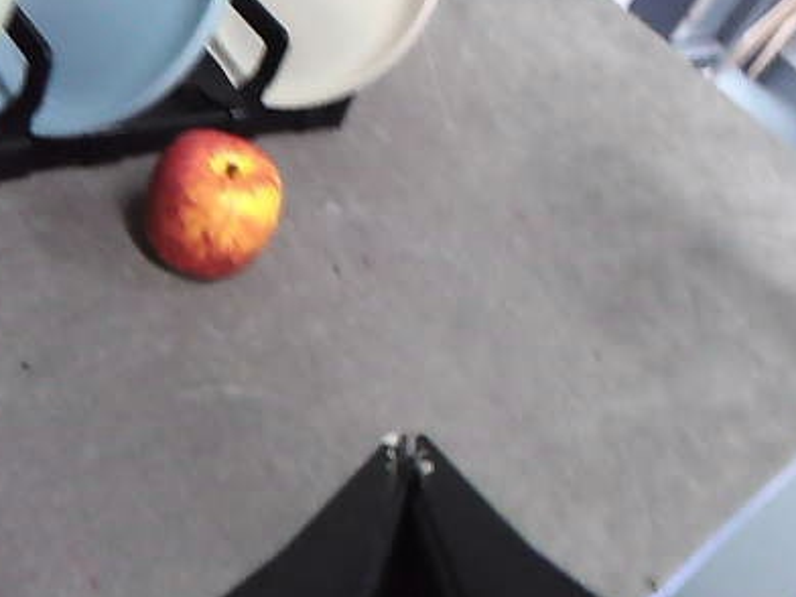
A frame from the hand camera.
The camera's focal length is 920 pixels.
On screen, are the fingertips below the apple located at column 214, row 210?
Yes.
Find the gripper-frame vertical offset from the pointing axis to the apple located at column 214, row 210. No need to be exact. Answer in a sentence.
The gripper's vertical error to the apple located at column 214, row 210, expressed in its own frame, is 6 cm down.
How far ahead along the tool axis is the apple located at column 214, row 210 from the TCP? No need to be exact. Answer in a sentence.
To be level with the apple located at column 214, row 210, the gripper must still advance 33 cm.
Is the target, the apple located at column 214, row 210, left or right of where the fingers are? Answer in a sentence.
To center on the apple located at column 214, row 210, the arm must translate left.
